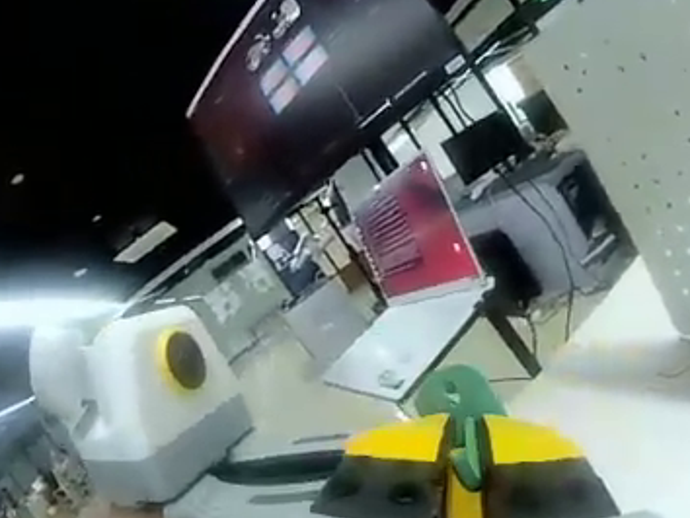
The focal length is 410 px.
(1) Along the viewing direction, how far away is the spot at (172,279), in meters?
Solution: 5.722
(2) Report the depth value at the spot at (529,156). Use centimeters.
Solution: 277.5
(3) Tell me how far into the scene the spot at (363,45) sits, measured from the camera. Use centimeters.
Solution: 56.2
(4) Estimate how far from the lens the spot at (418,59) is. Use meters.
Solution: 0.521
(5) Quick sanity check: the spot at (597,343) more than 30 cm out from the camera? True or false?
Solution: True.
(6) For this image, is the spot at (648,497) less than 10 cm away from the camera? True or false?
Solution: False.
